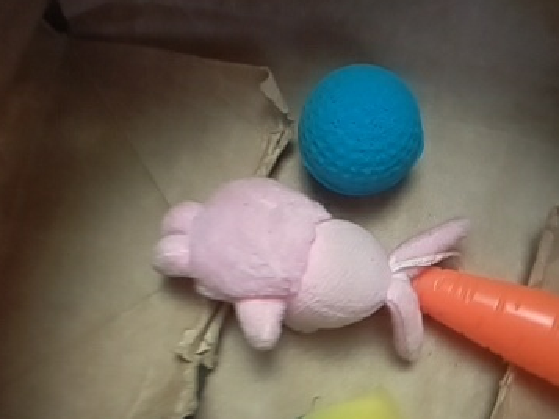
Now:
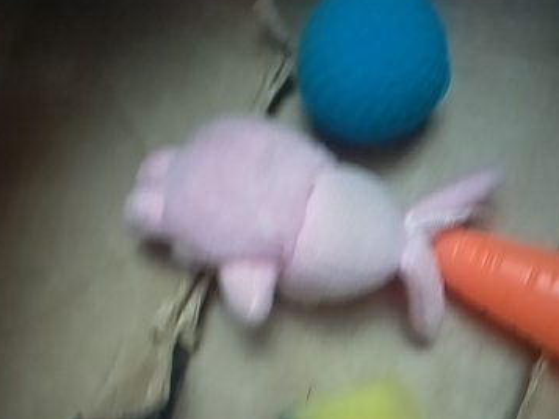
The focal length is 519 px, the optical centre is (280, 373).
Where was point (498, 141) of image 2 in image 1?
[464, 193]
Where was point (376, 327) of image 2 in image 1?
[366, 350]
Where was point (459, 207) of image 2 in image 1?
[435, 249]
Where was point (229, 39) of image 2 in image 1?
[238, 110]
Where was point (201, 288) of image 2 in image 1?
[218, 320]
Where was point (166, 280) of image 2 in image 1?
[187, 314]
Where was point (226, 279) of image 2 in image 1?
[242, 313]
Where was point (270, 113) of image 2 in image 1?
[272, 172]
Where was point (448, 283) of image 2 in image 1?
[428, 313]
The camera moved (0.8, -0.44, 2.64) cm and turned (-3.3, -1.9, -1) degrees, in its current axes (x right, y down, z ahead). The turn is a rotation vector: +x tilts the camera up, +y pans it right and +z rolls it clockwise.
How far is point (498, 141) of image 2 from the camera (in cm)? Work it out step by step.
In image 1: (464, 193)
Lens distortion: too large to triangulate
Estimated depth: about 15.4 cm
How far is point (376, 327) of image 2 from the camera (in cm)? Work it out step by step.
In image 1: (366, 350)
Lens distortion: small
Without the rotation = (366, 350) rotated by (3.3, 1.9, 1) degrees = (385, 321)
Disparity in x = 385 - 376 = 9 px, too small to triangulate
Estimated depth: about 15.8 cm
